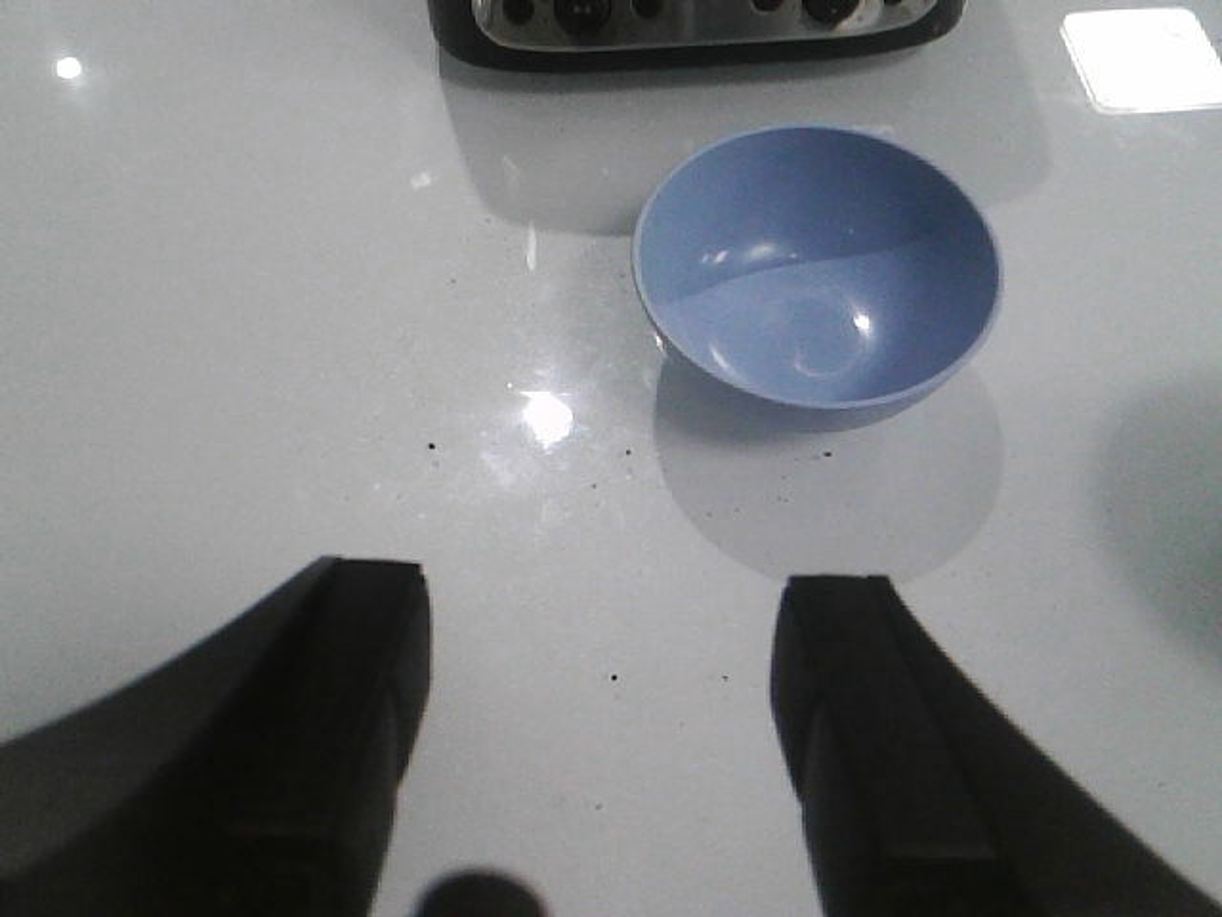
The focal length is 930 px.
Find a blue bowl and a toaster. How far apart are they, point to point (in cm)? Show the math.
Blue bowl: pixel (812, 262), depth ~ 40.6 cm
Toaster: pixel (493, 33), depth ~ 44.5 cm
Gap across the image ~ 18.3 cm
Depth gap = 44.5 - 40.6 = 3.9 cm
Total distance = sqrt(gap across the image**2 + depth gap**2) = sqrt(18.3**2 + 3.9**2) = 18.7 cm
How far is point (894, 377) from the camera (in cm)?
36.8
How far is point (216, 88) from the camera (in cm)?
48.4
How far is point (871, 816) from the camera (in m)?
0.08
